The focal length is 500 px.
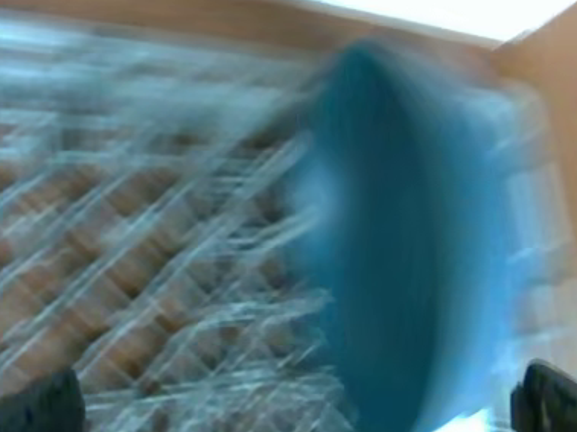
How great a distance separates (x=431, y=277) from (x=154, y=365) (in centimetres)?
20.0

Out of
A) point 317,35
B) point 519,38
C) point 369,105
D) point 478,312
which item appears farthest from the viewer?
point 519,38

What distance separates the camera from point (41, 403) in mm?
80

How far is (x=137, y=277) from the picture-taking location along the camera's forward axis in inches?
13.80

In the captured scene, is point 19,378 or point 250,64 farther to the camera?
point 250,64

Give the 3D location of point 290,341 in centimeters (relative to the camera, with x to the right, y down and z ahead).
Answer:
(0.1, 9.6, 37.7)

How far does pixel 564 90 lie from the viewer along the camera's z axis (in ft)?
1.737

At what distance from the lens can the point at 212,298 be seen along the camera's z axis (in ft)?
1.196

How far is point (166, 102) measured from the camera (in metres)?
0.378

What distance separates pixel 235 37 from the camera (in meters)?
0.431

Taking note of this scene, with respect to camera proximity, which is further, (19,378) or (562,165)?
(562,165)

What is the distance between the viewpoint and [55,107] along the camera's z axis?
353 millimetres

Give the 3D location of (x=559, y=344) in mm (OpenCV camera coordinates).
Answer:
(250, 119, 449)

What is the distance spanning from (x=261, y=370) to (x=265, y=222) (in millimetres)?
113

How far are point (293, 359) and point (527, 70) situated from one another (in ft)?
1.395

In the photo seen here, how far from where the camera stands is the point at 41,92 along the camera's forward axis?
0.352 metres

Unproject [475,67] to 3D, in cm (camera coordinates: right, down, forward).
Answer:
(20.3, -16.1, 53.7)

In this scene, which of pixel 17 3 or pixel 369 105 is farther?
pixel 17 3

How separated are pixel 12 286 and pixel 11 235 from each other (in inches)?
1.36

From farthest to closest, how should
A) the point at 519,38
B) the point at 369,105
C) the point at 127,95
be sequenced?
1. the point at 519,38
2. the point at 127,95
3. the point at 369,105

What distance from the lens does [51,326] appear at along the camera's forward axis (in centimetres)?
32.2

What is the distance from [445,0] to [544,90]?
157mm

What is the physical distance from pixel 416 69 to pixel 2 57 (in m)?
0.268
